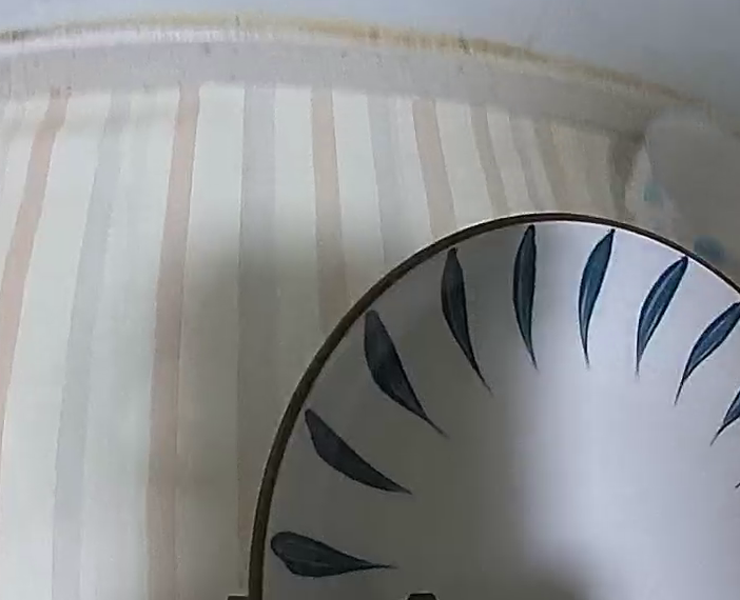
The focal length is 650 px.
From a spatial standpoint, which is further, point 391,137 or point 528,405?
point 391,137

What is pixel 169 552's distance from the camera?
0.821 feet

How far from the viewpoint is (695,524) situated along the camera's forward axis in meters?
0.180

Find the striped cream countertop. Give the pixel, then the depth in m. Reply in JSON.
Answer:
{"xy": [27, 404], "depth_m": 0.270}

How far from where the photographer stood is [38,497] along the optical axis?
250mm

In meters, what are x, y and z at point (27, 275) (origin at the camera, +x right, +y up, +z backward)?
(-0.174, 0.020, -0.304)

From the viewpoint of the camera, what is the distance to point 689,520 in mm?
181

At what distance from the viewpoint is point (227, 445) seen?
28.0 cm

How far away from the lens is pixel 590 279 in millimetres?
193

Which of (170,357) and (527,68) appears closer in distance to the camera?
(170,357)

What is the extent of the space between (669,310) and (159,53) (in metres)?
0.319

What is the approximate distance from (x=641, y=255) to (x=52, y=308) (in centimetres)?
26.4

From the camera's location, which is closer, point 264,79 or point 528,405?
point 528,405

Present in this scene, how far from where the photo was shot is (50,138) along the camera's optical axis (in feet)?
1.151

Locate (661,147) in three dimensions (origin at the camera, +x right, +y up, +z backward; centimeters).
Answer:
(17.9, 10.2, -37.0)

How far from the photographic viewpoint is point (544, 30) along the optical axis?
15.20 inches

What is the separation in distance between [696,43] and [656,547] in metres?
0.358

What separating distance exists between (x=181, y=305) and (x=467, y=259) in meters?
0.180
